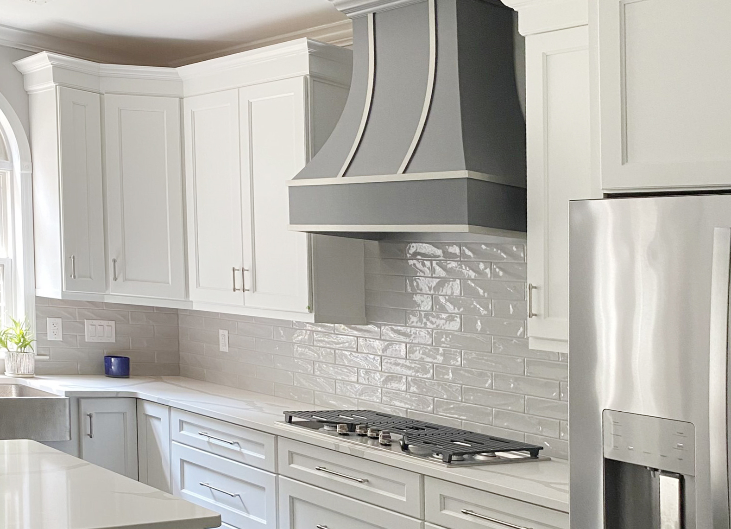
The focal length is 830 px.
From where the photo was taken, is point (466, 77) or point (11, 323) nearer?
point (466, 77)

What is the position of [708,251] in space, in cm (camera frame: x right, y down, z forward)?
(79, -3, 194)

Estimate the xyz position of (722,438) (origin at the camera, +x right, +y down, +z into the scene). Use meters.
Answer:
(0.80, 0.39, 1.89)

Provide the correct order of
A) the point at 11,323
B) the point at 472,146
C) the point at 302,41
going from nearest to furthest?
1. the point at 472,146
2. the point at 302,41
3. the point at 11,323

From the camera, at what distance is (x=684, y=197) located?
1985 mm

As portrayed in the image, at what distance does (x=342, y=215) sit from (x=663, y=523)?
161cm

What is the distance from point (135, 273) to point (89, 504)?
2524 mm

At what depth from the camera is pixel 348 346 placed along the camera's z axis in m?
3.93

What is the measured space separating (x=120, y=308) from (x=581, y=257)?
10.7 feet

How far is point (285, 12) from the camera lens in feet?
12.8

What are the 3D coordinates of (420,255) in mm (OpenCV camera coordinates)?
(238, -38, 3610)

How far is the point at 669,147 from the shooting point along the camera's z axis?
2124 millimetres

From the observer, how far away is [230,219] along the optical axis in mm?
3986

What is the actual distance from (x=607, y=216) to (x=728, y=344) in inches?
16.8

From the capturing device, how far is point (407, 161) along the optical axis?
9.85 feet

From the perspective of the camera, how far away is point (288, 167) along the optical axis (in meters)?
3.71

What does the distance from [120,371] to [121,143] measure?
123 cm

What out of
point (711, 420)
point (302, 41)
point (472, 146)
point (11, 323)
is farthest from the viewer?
point (11, 323)

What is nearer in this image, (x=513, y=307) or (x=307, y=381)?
(x=513, y=307)

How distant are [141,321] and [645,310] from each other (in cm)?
343

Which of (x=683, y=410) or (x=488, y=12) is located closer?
(x=683, y=410)

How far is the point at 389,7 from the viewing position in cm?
331

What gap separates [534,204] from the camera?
2.74 m
